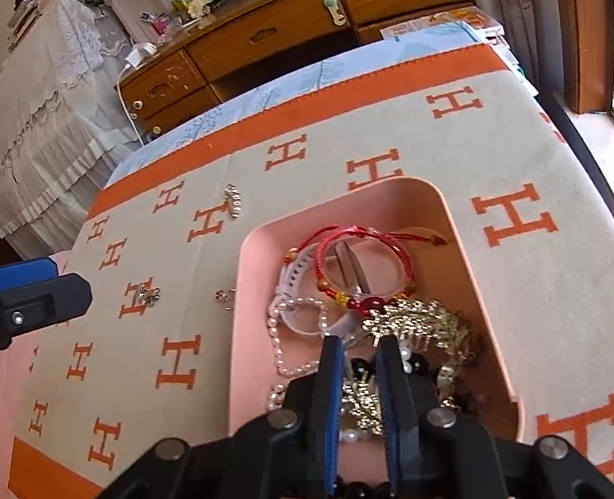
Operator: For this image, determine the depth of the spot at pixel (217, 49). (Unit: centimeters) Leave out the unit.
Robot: 98.8
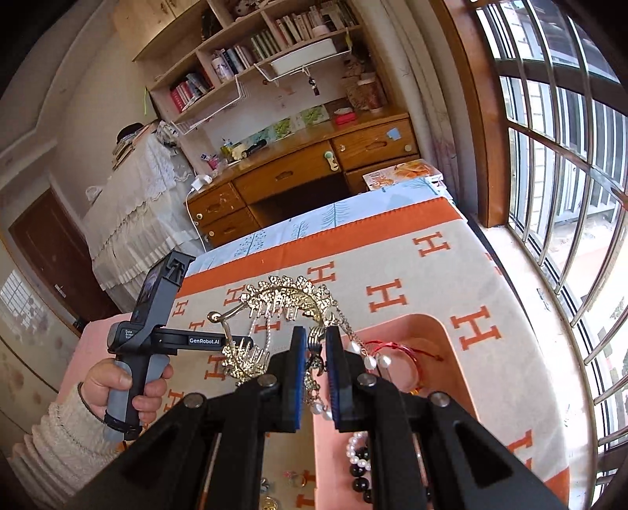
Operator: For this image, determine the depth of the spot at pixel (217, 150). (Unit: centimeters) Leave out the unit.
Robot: 139.2
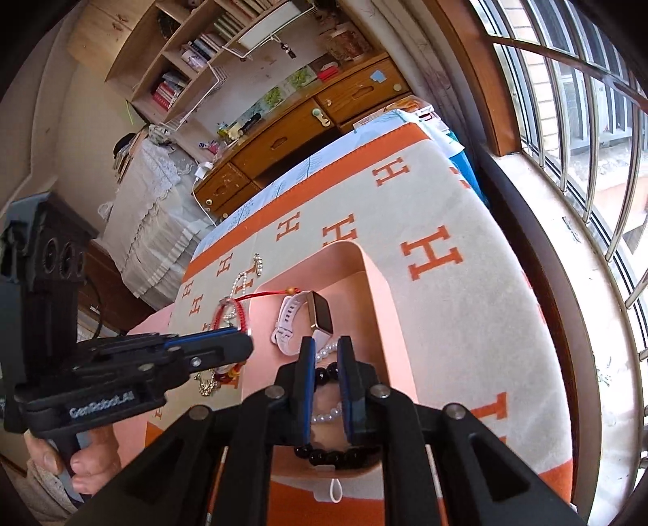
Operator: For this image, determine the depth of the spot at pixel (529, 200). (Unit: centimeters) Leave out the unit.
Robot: 48.2
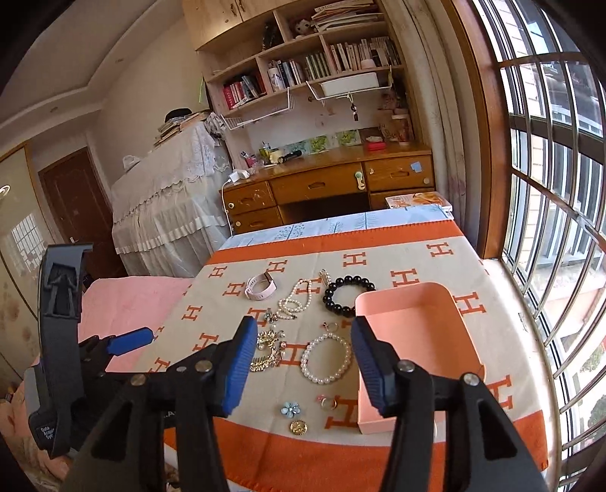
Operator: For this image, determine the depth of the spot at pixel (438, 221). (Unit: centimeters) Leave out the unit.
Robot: 47.7
